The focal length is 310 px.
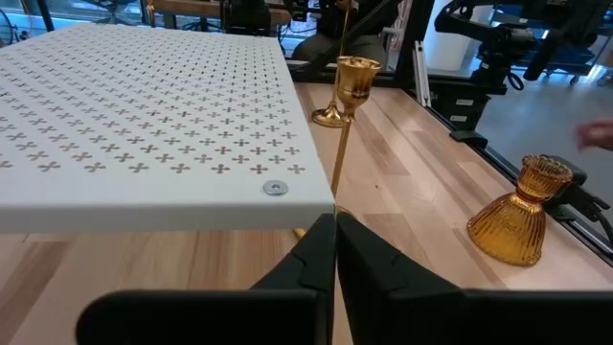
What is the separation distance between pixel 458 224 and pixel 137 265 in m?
0.329

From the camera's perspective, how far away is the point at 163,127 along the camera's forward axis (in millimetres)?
162

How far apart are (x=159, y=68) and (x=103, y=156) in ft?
0.434

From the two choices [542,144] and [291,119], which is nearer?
[291,119]

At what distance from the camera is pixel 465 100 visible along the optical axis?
0.806 m

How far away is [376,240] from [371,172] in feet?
1.146

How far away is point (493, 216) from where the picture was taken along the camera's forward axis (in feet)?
1.039

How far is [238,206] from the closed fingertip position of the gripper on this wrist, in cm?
4.0

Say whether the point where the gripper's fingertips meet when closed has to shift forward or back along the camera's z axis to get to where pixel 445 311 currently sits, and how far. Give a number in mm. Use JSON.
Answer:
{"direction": "back", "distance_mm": 71}

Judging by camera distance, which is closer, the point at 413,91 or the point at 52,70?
the point at 52,70

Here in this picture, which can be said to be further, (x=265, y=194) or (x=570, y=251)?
(x=570, y=251)

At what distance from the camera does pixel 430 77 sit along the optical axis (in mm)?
791

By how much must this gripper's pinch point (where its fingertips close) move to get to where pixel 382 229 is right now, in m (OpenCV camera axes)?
(0.069, 0.038, 0.222)

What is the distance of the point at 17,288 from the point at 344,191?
309mm

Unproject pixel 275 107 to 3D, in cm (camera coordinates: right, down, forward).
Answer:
(-2.1, -4.3, 19.6)

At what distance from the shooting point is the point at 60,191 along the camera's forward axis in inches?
4.55

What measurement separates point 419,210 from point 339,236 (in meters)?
0.303

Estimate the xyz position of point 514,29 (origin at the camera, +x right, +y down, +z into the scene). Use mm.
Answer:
(480, -341, 714)

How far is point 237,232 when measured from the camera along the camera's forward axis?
0.992ft

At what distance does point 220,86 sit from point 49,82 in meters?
0.106

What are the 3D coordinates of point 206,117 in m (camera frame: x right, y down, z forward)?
(-0.058, -0.033, 0.177)

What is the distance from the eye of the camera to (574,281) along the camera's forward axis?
11.96 inches

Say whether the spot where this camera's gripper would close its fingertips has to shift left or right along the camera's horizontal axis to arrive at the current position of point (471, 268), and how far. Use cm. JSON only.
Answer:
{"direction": "right", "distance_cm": 14.9}

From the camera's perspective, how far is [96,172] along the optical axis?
4.94 inches

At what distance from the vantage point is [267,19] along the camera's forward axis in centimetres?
66.4

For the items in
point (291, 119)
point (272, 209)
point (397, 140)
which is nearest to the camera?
point (272, 209)

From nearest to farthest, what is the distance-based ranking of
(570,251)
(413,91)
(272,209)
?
(272,209) < (570,251) < (413,91)
